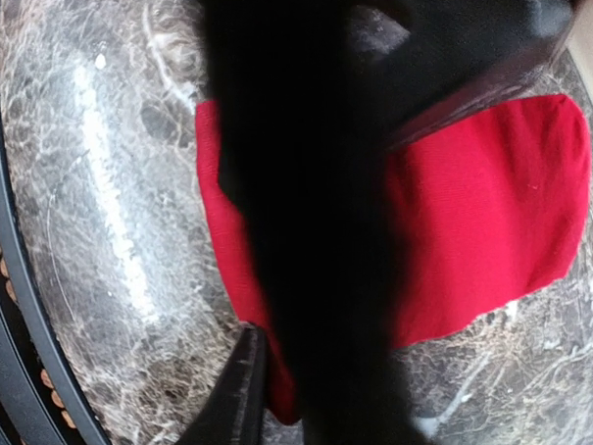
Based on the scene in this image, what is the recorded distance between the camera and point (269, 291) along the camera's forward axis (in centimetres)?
9.3

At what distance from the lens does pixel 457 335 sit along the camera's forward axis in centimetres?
11.6

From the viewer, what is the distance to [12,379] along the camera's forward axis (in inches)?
3.15

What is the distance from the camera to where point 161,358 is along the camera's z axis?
9.3 centimetres

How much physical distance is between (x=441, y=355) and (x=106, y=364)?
0.12 meters

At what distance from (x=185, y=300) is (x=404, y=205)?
7.4 cm

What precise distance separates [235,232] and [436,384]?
3.86 inches

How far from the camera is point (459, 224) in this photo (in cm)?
10.8

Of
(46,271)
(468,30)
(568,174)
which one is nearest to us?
(468,30)

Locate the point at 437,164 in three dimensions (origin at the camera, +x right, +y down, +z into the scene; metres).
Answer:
(0.048, -0.020, 0.106)

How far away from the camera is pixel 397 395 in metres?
0.11

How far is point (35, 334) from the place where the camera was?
8.4cm

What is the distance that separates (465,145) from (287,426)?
0.12 m

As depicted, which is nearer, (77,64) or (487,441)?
(77,64)

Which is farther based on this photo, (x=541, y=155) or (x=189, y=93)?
(x=541, y=155)

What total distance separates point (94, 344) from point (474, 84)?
0.381 ft

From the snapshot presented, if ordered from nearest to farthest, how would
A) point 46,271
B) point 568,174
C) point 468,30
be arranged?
point 468,30 < point 46,271 < point 568,174

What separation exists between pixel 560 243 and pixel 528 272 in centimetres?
2.2

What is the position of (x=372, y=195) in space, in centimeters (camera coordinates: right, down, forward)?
(2.3, -0.8, 10.1)

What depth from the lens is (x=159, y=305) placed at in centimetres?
9.4

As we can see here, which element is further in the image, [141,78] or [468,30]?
[141,78]

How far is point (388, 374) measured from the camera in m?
0.11

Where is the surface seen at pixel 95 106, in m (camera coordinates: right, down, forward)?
(-0.063, -0.037, 0.089)
